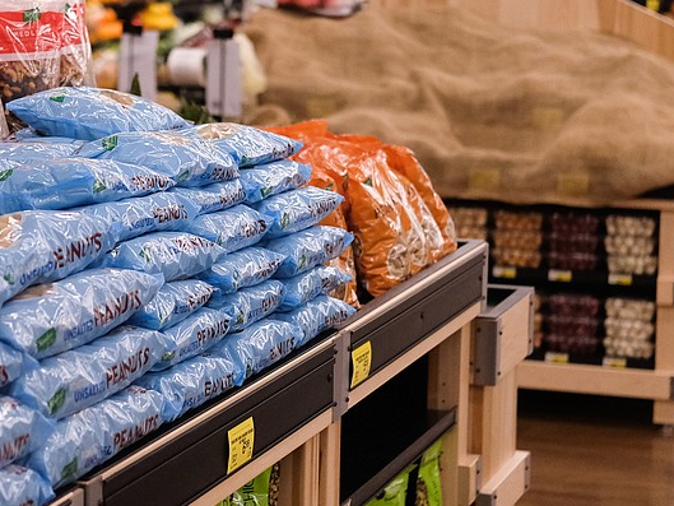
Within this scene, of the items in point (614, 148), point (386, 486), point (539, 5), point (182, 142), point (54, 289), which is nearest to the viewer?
point (54, 289)

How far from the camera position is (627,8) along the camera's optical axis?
607 centimetres

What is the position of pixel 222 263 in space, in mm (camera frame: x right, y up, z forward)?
(-153, -14, 2075)

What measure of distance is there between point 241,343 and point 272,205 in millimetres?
275

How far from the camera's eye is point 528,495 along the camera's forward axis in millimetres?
4635

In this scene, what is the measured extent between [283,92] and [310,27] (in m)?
0.43

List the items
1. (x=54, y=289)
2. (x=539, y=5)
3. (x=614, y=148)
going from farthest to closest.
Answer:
(x=539, y=5) → (x=614, y=148) → (x=54, y=289)

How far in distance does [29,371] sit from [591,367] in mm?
3948

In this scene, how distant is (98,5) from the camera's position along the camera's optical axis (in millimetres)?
7856

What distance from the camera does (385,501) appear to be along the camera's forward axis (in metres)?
2.76

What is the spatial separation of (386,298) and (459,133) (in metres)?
2.85

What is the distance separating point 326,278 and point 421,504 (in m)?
0.82

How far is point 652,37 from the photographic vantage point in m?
6.11

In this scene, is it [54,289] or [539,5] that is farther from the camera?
[539,5]

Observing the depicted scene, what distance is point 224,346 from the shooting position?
2035 mm

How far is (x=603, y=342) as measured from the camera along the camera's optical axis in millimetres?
5377

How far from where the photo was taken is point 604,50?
5.61 metres

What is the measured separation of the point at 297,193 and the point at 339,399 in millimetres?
315

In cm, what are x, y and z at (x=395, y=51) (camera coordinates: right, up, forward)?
(21, 74, 567)

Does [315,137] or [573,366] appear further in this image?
[573,366]

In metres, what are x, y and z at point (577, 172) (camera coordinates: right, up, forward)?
(0.78, 0.26, 5.12)

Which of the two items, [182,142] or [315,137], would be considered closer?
[182,142]

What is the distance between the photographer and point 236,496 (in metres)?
2.24
